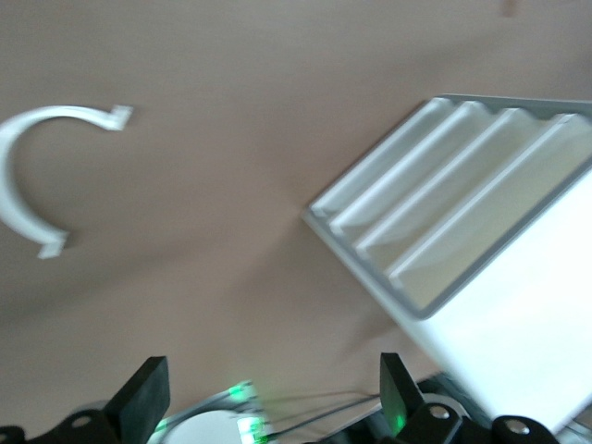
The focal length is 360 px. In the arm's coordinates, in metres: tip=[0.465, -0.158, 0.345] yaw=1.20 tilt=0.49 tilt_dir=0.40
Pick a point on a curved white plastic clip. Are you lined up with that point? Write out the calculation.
Curved white plastic clip: pixel (17, 215)
Where the gripper would land: (194, 168)
Offset right in the image ≈ -0.198 m
Offset up in the image ≈ -0.023 m
Image right, in the arm's axes = (cos(yaw), sin(yaw)) = (cos(1.20), sin(1.20)) = (0.362, 0.932)
Image up, in the arm's axes = (-sin(yaw), cos(yaw)) = (-0.932, 0.362)
Move = offset right · image right + offset up · image up = -0.198 · (0.362, 0.932) + (-0.023) · (-0.932, 0.362) = (-0.050, -0.193) m
New position = tip + move = (0.465, -0.158) + (-0.050, -0.193) = (0.415, -0.351) m
Distance to move = √((-0.050)² + (-0.193)²) = 0.199 m
Lined up (within 0.02 m)? 0.199 ≥ 0.02, so no
